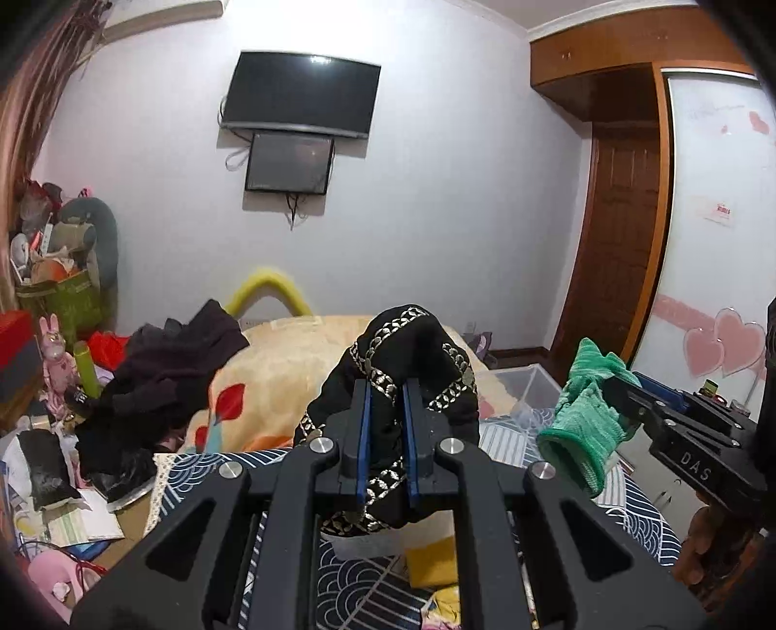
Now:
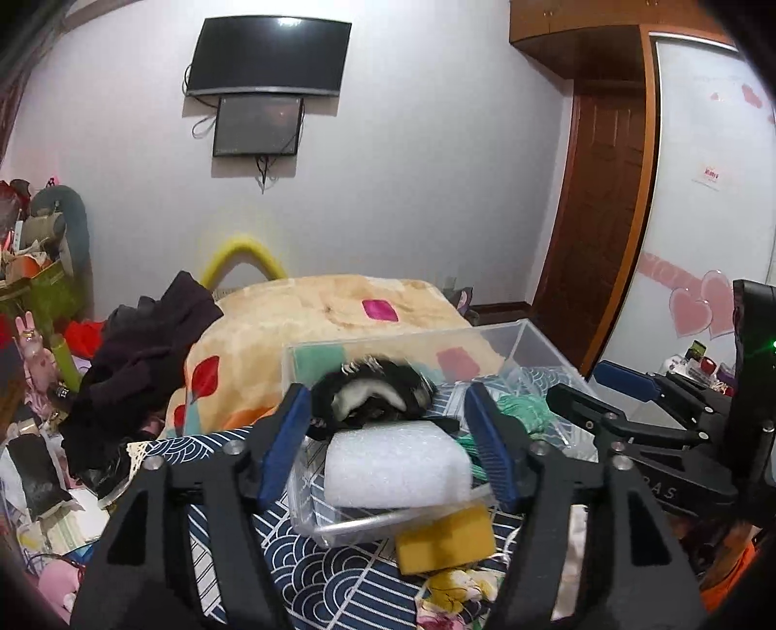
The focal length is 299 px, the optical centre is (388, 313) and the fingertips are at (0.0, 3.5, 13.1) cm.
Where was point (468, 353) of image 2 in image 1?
[484, 394]
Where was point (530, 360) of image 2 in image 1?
[541, 402]
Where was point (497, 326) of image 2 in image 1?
[511, 370]
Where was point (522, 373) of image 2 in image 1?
[532, 414]
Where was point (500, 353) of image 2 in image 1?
[513, 395]
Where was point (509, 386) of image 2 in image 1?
[520, 426]
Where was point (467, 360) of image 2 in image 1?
[483, 401]
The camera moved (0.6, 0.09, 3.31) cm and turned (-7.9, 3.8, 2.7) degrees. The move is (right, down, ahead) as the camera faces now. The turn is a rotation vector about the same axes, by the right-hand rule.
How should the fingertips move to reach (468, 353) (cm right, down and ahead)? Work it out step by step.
Same point in image 1: (484, 394)
Lens distortion: small
Without the rotation = (484, 394) rotated by (7.9, -3.8, -2.7) degrees = (463, 346)
Shift in y = 346 - 353 = -7 px, too small to triangulate
Depth by eye ≈ 30.6 cm
Right of the camera ≈ 8.5 cm
Down from the camera ≈ 4.3 cm
From the fingertips = (right, down, depth) - fingertips = (8.5, 4.3, 30.6) - (0.0, 3.5, 13.1) = (8.5, 0.8, 17.5) cm
Between the fingers? no
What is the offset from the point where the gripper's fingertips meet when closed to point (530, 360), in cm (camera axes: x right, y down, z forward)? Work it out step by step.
Same point in image 1: (541, 402)
Lens distortion: too large to triangulate
Depth by eye ≈ 29.9 cm
Right of the camera ≈ 15.6 cm
Down from the camera ≈ 5.2 cm
From the fingertips = (right, down, depth) - fingertips = (15.6, 5.2, 29.9) - (0.0, 3.5, 13.1) = (15.6, 1.7, 16.8) cm
Between the fingers? no
